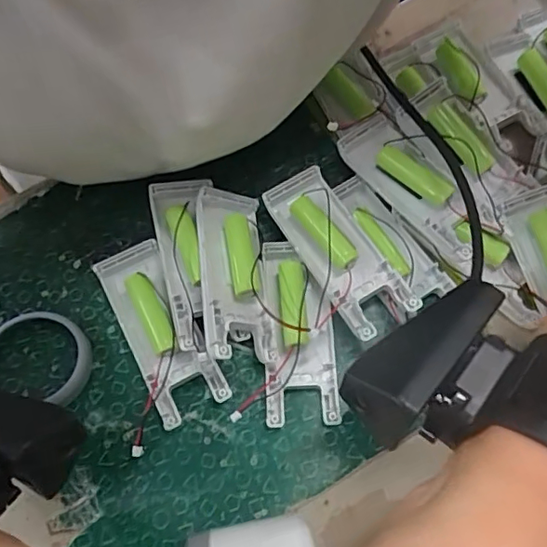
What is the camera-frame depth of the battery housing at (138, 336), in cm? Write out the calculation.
Edges: (99, 261), (180, 424)
Real size across the view ≈ 10.1 cm
Size in the image = √((180 - 99)² + (424 - 261)²) = 182 px
Focal length ≈ 540 px
Distance from the camera = focal length · real size / size in the image = 540 · 10.1 / 182 = 30.0 cm
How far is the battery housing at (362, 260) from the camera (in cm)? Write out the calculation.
Edges: (294, 175), (399, 322)
Real size across the view ≈ 10.5 cm
Size in the image = √((399 - 294)² + (322 - 175)²) = 181 px
Distance from the camera = focal length · real size / size in the image = 540 · 10.5 / 181 = 31.3 cm
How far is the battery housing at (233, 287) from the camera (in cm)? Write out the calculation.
Edges: (213, 187), (225, 360)
Real size across the view ≈ 9.6 cm
Size in the image = √((225 - 213)² + (360 - 187)²) = 173 px
Distance from the camera = focal length · real size / size in the image = 540 · 9.6 / 173 = 30.0 cm
